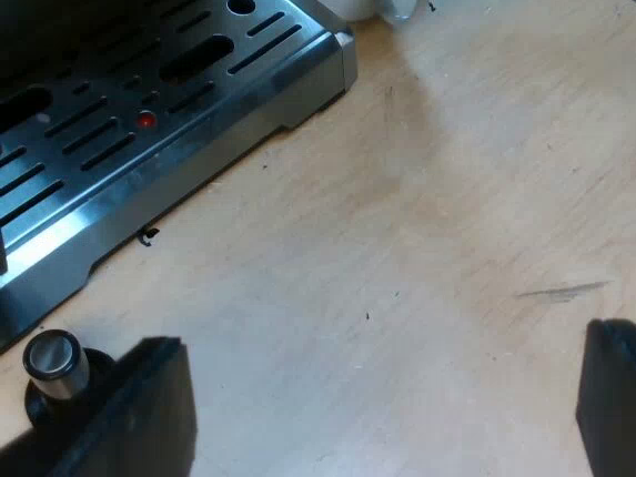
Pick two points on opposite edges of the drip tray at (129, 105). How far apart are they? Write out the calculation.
Physical size: about 13.4 cm
Edges: (48, 24), (181, 198)
Size in pixels = sqrt((181 - 48)^2 + (198 - 24)^2) = 219 px
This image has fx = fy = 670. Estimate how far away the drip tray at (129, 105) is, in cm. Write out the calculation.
Distance from the camera = focal length * physical size / size in pixels = 670 * 13.4 / 219 = 41.0 cm
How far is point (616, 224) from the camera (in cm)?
48.9
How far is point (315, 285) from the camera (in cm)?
42.3
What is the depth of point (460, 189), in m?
0.482
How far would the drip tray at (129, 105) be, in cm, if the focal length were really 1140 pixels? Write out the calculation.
Distance from the camera = focal length * physical size / size in pixels = 1140 * 13.4 / 219 = 69.8 cm
